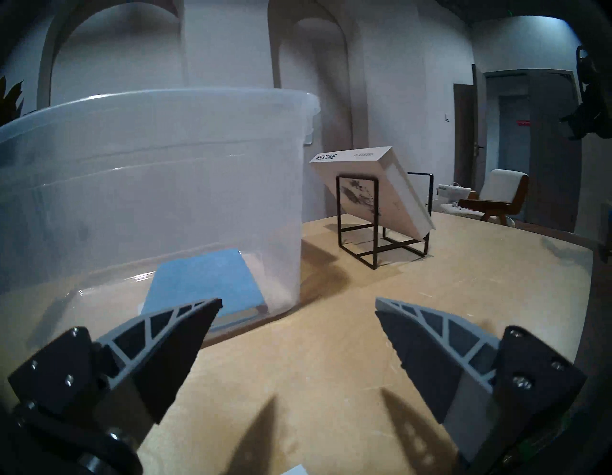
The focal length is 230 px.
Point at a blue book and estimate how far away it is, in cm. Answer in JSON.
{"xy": [220, 274], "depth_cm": 21.3}
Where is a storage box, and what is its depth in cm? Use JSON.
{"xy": [117, 185], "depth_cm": 15.0}
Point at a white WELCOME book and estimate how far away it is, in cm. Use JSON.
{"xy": [402, 213], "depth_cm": 34.3}
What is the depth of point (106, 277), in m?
0.163
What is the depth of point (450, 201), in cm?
223.9
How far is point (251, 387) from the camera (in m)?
0.181
